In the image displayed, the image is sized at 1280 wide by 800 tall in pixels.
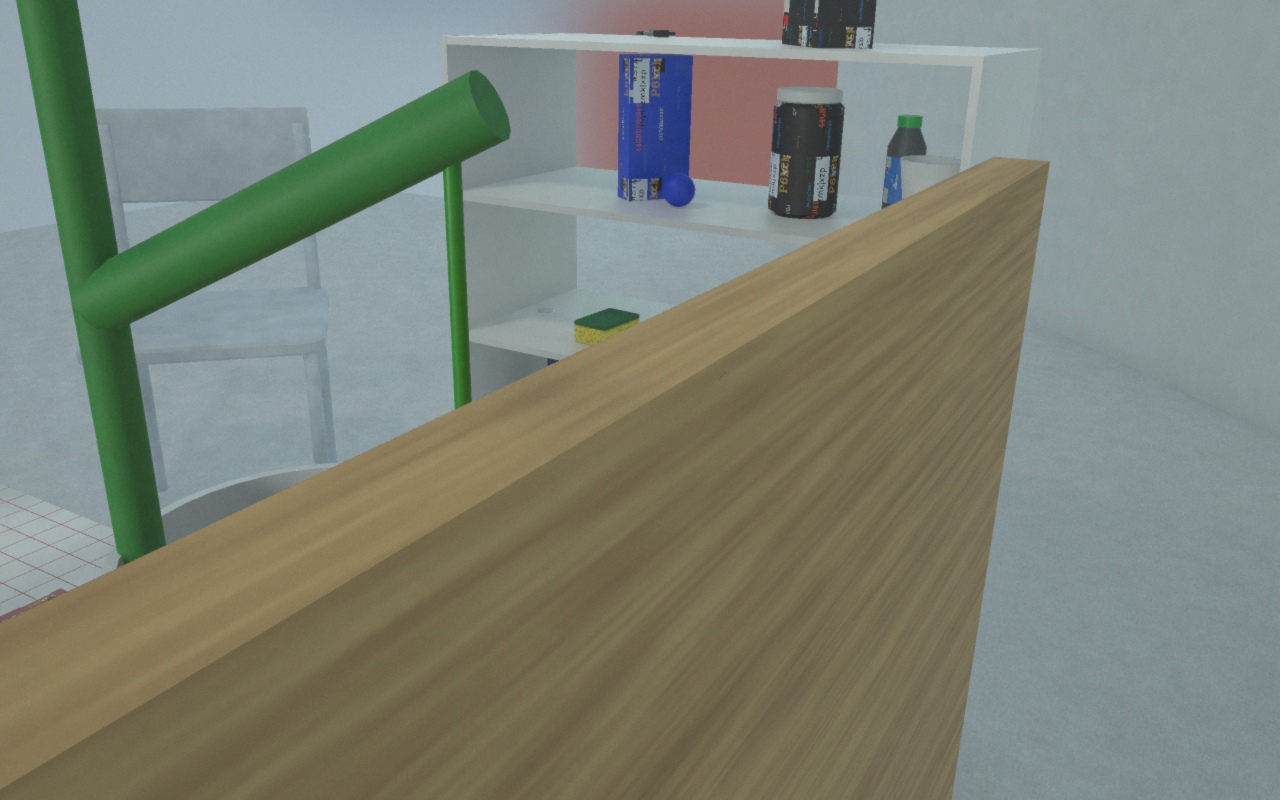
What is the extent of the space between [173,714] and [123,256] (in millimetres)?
159

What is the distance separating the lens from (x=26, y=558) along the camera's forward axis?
2.379ft

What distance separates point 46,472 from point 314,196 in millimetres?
2658

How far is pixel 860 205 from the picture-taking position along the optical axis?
4.546ft

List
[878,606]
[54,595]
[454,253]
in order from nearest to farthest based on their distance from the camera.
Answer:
[454,253] → [878,606] → [54,595]

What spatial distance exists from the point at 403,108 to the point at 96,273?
78mm

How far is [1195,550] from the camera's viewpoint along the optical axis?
7.254 feet

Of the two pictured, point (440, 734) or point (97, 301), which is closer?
point (440, 734)

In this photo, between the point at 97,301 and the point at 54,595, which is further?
the point at 54,595

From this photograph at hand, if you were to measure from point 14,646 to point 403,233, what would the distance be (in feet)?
17.050

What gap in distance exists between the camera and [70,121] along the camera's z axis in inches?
8.11

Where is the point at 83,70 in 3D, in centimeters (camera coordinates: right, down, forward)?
(-11.0, -6.5, 20.6)

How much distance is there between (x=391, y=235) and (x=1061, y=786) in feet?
13.754

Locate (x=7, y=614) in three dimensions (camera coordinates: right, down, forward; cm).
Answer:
(-37.2, 12.6, 61.1)

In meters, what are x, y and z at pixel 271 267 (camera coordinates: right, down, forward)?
(-1.562, -0.562, 4.403)

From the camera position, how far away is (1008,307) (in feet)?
1.189

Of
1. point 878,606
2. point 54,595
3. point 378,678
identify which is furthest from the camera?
point 54,595

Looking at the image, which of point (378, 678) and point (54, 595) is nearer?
point (378, 678)

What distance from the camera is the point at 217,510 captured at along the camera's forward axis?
0.898ft

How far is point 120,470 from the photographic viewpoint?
0.761 feet

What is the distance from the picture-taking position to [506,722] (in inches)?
4.95

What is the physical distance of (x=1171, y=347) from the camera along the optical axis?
3.179 meters
